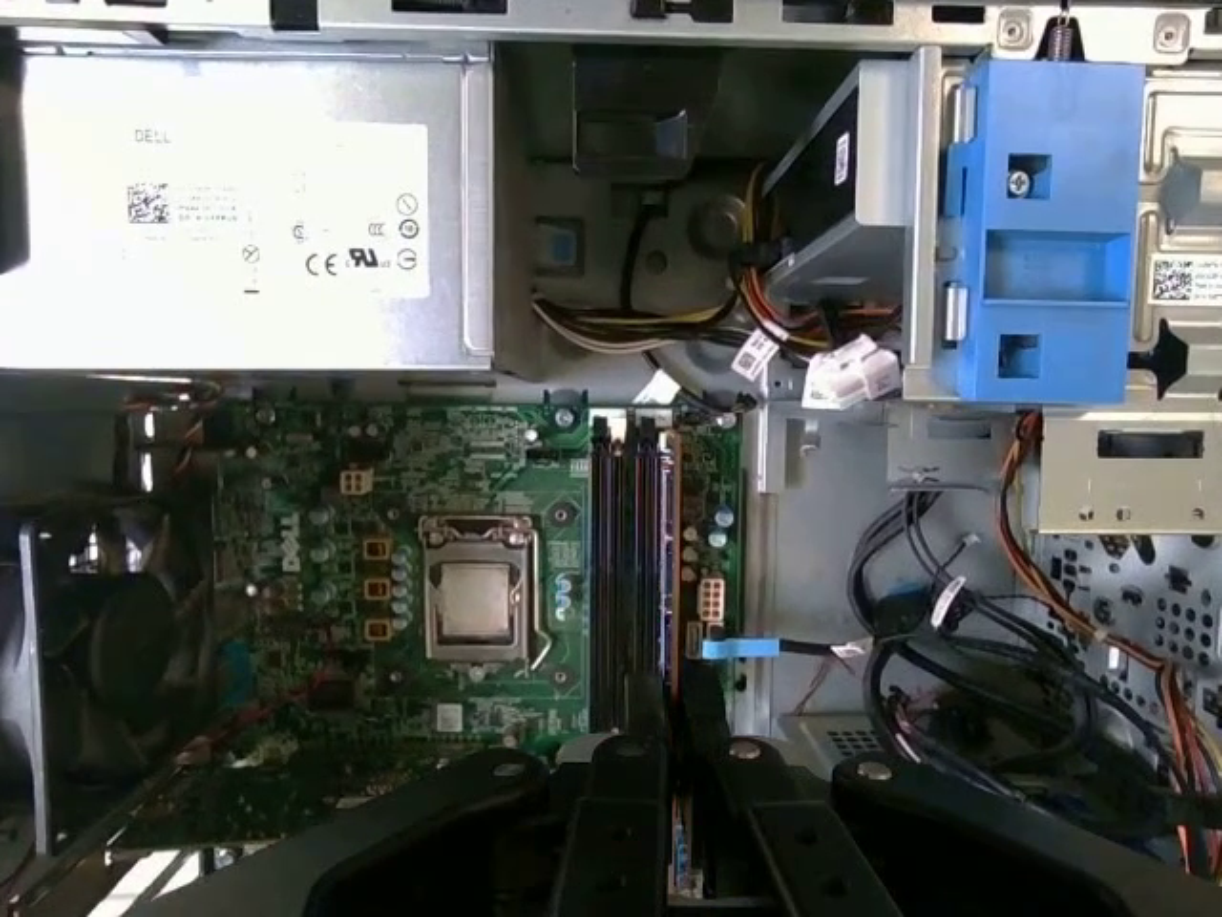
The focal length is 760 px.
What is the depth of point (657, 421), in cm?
33.7
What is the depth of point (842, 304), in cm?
32.9
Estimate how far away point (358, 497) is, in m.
0.337
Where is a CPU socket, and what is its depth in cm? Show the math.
Pixel: (482, 558)
Edge pixels: (478, 516), (478, 661)
Size in pixels = 661 − 516 = 145 px
Real size ≈ 6.6 cm
Distance = focal length × real size ÷ size in pixels = 760 × 6.6 ÷ 145 = 34.6 cm
